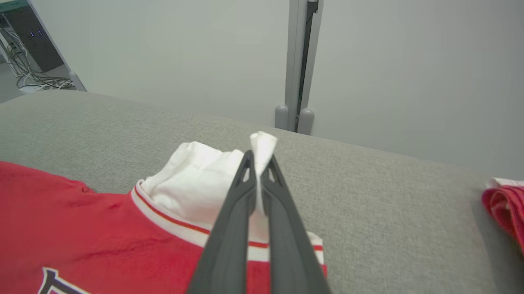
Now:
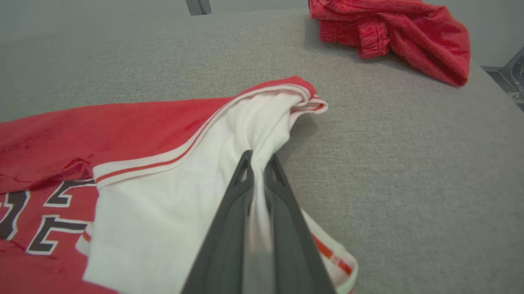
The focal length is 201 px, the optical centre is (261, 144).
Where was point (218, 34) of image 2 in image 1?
[353, 208]
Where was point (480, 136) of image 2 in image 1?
out of view
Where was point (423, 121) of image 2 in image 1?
out of view
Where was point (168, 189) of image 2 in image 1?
out of view
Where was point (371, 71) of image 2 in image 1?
out of view
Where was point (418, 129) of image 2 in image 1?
out of view
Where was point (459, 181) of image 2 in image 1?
out of view
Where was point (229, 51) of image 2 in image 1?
[379, 264]
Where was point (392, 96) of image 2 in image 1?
out of view
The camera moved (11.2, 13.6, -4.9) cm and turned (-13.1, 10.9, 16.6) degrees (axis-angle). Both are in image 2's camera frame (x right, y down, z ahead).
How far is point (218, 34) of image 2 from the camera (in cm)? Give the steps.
In image 1: (353, 208)
Lens distortion: small
With the camera's turn undone = (353, 208) rotated by (13.1, -10.9, -16.6) degrees = (315, 137)
Parallax in y = 137 − 34 = 103 px
Pixels from centre = 137 − 144 = -7 px
Depth = (focal length × move down − pixels from centre × move ahead) / parallax = (201 × 13.6 − (-7) × (-4.9)) / 103 = (2733.6 − 34.3) / 103 = 2699.3 / 103 = 26.2 cm
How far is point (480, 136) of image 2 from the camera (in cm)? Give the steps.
In image 1: out of view, so can't triangulate
Estimated depth ≈ 15.4 cm
